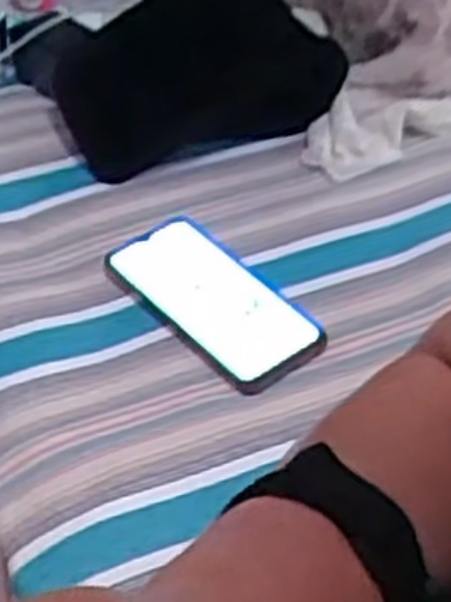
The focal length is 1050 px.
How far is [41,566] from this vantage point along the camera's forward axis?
2.003 feet

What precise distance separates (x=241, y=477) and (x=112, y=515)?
0.085 m

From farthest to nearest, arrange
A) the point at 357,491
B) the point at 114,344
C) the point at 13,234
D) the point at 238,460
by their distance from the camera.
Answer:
1. the point at 13,234
2. the point at 114,344
3. the point at 238,460
4. the point at 357,491

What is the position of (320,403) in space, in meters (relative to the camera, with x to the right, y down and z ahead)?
(0.064, 0.070, 0.713)

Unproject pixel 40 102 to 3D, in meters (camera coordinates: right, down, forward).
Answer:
(-0.170, -0.180, 0.989)

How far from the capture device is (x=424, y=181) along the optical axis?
3.058 ft

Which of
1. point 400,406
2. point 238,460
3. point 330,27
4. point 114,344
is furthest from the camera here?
point 330,27

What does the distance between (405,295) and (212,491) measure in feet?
0.812

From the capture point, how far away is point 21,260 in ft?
2.643

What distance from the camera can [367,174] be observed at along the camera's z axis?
92.6 centimetres

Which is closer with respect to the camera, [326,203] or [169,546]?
[169,546]

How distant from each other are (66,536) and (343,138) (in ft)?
1.554

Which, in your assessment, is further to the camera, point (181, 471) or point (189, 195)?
point (189, 195)

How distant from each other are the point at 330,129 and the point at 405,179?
8.2 centimetres

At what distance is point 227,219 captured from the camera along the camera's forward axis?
2.821 ft

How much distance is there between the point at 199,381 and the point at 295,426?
0.072m

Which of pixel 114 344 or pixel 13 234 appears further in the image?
pixel 13 234

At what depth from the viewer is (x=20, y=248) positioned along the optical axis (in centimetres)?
81.7

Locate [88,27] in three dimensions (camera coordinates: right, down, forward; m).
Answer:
(-0.128, -0.249, 1.006)

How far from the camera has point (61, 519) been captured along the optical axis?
2.059ft

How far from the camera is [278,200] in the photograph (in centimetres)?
88.7

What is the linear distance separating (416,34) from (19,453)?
0.531 m

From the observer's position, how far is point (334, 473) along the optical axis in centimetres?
31.8
